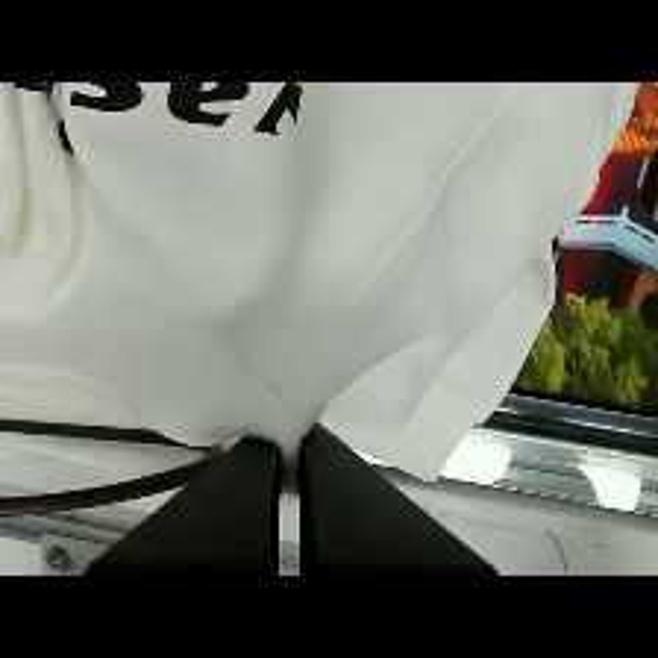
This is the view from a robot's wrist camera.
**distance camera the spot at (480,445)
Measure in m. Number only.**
0.409

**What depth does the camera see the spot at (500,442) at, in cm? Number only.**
40.6

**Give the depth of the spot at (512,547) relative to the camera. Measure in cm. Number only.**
42.9

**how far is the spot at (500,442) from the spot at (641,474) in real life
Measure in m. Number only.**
0.081

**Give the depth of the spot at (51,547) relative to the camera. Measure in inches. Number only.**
20.0

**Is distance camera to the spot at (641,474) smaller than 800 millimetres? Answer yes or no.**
Yes

